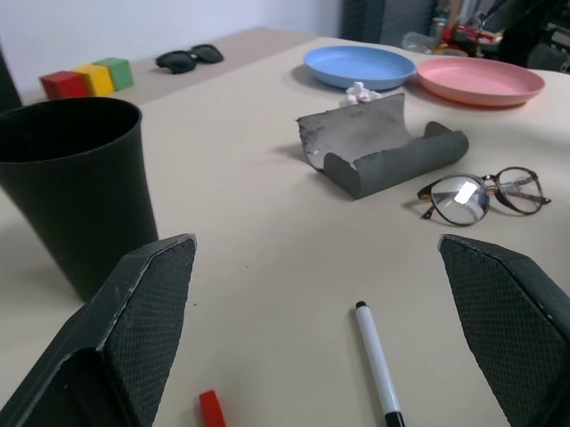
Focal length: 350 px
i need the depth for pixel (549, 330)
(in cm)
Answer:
6.0 cm.
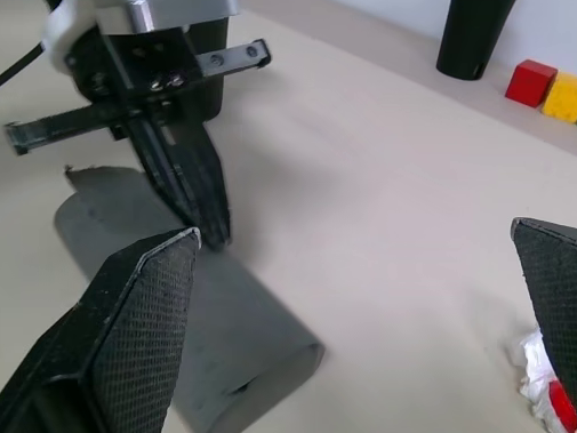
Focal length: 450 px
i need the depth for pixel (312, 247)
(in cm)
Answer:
26.5 cm.
